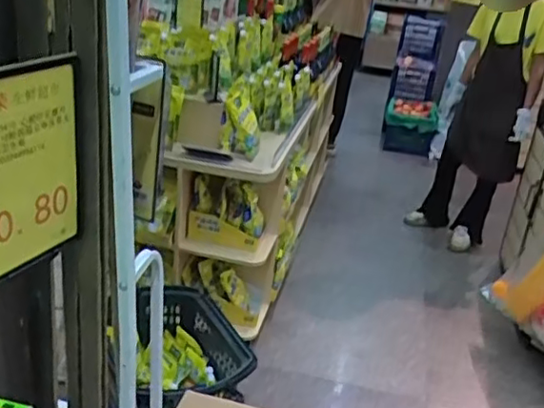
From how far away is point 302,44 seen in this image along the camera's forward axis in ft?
8.325

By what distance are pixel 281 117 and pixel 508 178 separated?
3.527ft

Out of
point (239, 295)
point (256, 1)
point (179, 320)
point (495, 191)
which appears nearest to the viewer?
point (179, 320)

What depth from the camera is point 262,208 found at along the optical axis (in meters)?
2.082

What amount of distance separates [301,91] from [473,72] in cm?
95.4

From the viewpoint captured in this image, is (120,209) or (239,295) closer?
(120,209)

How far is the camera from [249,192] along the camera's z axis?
1999 millimetres

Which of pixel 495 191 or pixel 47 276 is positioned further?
pixel 495 191

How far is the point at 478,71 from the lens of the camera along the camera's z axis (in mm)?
2783

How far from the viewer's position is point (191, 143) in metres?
1.888

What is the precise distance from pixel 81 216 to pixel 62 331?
259 mm

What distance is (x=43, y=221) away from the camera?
898 millimetres

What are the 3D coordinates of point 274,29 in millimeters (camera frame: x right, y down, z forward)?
(10, -649, 2333)

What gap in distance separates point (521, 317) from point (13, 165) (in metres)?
1.918

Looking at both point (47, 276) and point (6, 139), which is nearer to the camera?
point (6, 139)

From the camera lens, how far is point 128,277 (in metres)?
1.006

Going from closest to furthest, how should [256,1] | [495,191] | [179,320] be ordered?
[179,320] < [256,1] < [495,191]

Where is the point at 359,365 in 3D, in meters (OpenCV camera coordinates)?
(0.303, 0.560, 2.188)

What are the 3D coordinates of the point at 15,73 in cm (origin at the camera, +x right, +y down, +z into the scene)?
(-31.6, -16.0, 76.6)

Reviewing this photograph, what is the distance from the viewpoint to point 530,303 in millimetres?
2199

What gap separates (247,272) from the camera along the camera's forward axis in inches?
84.97

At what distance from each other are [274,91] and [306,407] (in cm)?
102.4

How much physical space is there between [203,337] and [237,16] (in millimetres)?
1146
